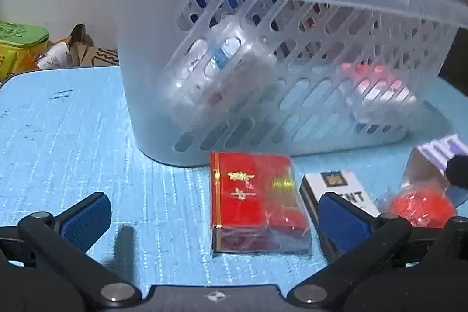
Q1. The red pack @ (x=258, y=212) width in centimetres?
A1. 4.3 centimeters

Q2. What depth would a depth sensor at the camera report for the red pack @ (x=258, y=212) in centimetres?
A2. 15.0 centimeters

